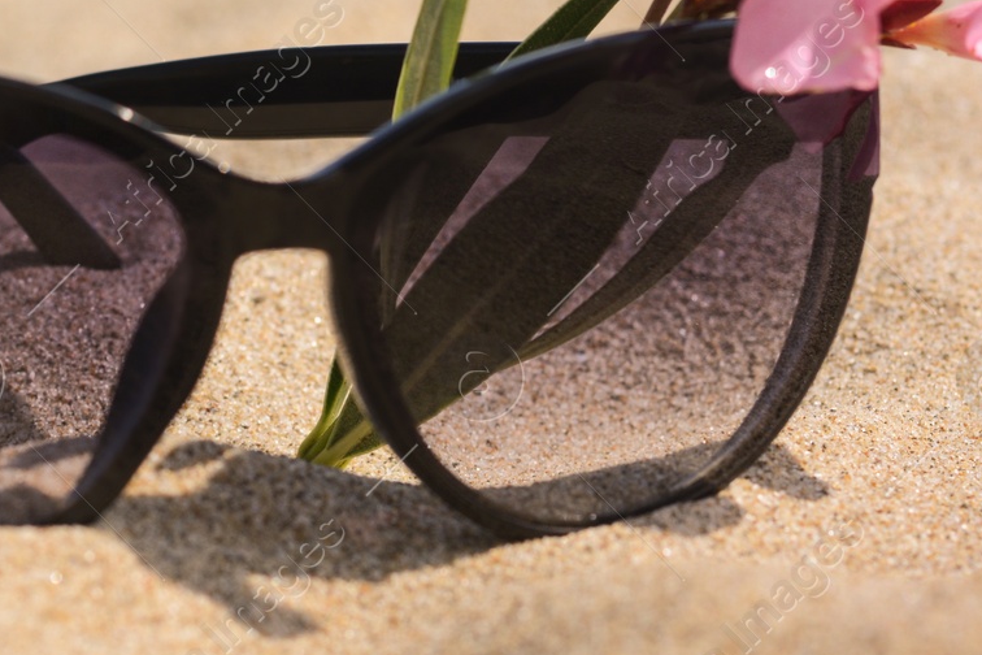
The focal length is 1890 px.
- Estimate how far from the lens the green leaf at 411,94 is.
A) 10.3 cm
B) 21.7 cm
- B
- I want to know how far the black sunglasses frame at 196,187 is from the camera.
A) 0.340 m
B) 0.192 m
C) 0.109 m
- B
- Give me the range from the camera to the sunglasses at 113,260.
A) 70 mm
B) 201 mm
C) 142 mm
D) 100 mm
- B
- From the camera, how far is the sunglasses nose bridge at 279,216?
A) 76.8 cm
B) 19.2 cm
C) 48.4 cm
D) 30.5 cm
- B
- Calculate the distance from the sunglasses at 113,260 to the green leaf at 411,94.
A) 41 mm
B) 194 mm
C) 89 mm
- A
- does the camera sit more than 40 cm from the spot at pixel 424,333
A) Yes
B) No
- B
